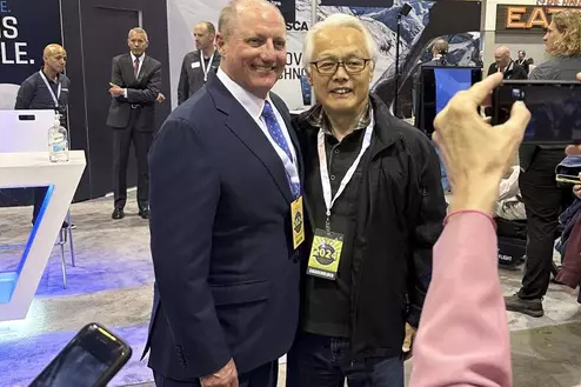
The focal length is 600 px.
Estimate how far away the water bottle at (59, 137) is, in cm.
348.8
